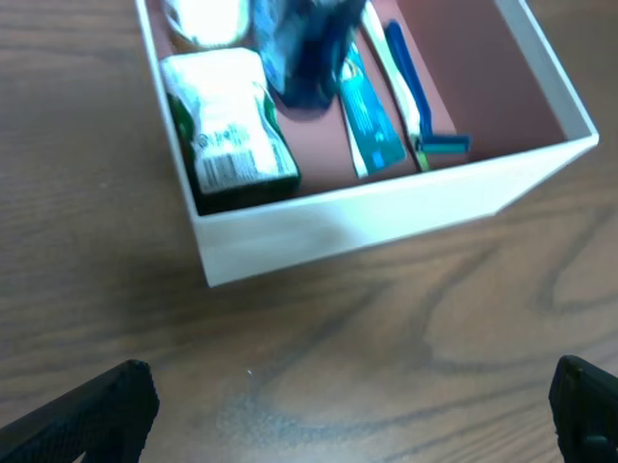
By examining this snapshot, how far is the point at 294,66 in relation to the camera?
23.1 centimetres

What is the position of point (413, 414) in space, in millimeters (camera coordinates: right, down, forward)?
(56, 98, 218)

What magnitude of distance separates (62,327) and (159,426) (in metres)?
0.066

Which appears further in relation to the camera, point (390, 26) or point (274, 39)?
point (390, 26)

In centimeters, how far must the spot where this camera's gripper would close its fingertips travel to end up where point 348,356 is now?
13.4

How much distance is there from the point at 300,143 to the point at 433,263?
111mm

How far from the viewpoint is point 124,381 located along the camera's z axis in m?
0.086

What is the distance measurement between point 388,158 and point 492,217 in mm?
83

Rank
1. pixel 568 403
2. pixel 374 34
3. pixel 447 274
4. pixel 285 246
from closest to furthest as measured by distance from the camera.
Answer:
pixel 568 403
pixel 285 246
pixel 447 274
pixel 374 34

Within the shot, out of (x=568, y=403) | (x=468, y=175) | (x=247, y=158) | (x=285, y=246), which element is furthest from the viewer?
(x=247, y=158)

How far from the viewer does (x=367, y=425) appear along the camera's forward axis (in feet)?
0.700

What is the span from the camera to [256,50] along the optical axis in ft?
0.829

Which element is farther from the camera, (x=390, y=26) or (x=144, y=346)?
(x=390, y=26)

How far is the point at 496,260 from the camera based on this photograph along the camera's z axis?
10.21 inches

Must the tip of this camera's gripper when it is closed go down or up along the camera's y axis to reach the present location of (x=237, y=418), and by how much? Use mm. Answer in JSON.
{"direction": "down", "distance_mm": 57}

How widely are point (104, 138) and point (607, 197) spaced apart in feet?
1.124

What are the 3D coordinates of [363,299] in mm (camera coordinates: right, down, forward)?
(32, 38, 237)

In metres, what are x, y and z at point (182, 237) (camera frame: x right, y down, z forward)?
(-0.068, 0.003, 0.233)

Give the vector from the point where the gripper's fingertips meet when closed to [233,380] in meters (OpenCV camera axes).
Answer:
(-0.044, 0.040, 0.117)

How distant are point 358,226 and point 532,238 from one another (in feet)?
0.470

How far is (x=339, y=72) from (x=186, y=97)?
8.7 cm

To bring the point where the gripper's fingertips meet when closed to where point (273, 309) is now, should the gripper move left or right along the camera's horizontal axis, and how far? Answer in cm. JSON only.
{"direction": "left", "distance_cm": 2.5}

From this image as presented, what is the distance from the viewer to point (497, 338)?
9.48 inches

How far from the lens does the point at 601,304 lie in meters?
0.261

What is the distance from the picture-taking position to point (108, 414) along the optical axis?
8.1cm

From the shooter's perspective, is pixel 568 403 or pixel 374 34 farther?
pixel 374 34

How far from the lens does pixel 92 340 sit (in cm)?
20.9
